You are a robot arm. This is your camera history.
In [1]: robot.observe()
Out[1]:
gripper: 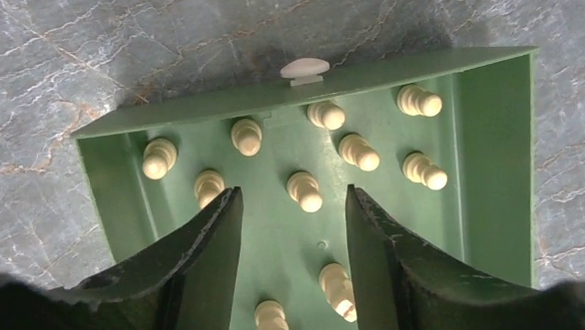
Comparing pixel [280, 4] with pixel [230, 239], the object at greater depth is pixel [280, 4].
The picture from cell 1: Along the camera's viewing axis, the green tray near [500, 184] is 21.6 cm out.
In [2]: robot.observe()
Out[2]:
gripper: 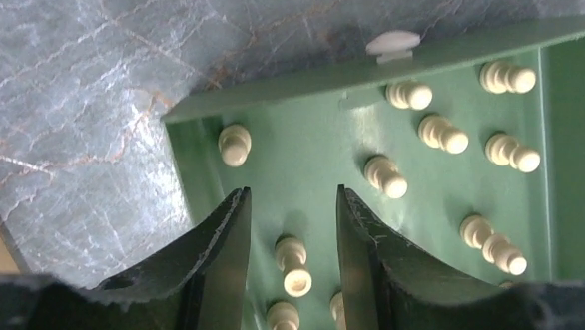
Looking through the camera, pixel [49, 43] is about 18.8 cm away.
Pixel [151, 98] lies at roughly 20.1 cm from the camera.
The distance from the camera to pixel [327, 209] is 22.6 cm.
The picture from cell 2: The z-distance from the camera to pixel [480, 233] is 22.5 cm.
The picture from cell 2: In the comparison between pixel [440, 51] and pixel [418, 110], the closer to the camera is pixel [440, 51].
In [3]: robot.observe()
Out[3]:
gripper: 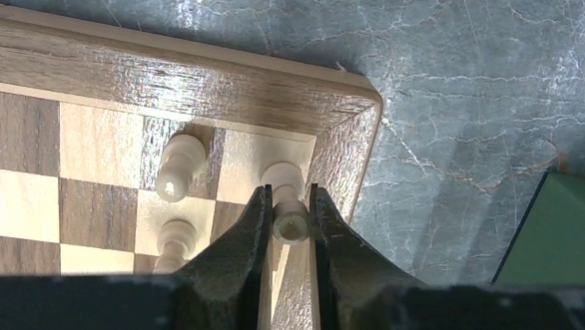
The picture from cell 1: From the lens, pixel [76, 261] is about 22.7 cm away.
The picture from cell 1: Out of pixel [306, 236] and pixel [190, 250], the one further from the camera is pixel [306, 236].
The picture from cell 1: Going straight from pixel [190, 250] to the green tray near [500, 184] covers 17.8 cm.
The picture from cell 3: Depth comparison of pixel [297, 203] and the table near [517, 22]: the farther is the table near [517, 22].
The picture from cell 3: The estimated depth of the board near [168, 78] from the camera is 14.8 cm.
